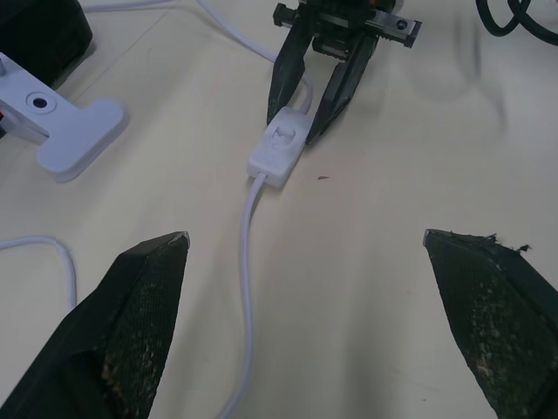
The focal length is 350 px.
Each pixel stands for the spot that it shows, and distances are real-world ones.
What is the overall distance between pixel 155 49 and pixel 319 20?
0.550 ft

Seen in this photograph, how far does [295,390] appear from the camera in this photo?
15.9 cm

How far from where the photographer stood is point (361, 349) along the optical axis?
16.7 cm

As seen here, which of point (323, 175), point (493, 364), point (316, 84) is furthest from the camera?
point (316, 84)

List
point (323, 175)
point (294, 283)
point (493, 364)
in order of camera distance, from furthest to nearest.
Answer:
1. point (323, 175)
2. point (294, 283)
3. point (493, 364)

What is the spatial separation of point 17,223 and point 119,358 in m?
0.216

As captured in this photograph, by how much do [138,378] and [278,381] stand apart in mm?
109

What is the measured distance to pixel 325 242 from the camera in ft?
0.655

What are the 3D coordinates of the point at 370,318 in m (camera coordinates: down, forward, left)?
(0.054, 0.175, -0.047)

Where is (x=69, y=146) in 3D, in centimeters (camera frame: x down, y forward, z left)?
(-4.6, 23.8, 14.6)

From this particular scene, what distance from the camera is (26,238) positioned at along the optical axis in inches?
8.43

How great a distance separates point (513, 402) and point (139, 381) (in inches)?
2.88

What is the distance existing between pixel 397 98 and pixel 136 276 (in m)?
0.245

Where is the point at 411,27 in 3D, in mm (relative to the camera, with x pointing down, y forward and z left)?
(-112, 208, -81)

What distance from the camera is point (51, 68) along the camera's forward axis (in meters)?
0.279

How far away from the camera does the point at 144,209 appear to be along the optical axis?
0.724 ft

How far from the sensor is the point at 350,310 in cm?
17.7

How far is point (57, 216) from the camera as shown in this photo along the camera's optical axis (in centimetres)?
22.3

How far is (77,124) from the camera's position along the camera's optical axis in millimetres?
245

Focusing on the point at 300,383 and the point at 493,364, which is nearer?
the point at 493,364

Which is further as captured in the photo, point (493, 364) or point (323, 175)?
point (323, 175)

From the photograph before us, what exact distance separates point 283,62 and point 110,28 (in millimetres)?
220

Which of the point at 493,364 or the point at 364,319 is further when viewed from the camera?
the point at 364,319
